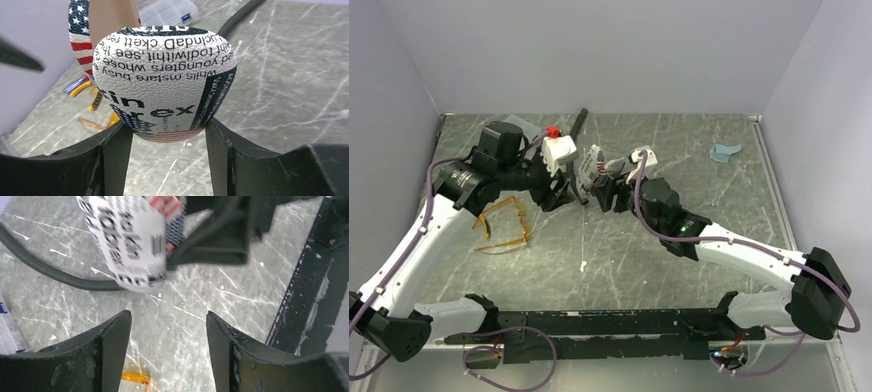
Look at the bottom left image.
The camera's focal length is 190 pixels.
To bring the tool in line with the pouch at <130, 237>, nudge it left.
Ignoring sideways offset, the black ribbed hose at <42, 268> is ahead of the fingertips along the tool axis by 22.6cm.
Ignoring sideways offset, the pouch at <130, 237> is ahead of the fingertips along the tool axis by 4.4cm.
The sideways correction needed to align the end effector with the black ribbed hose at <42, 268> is 29.8cm left.
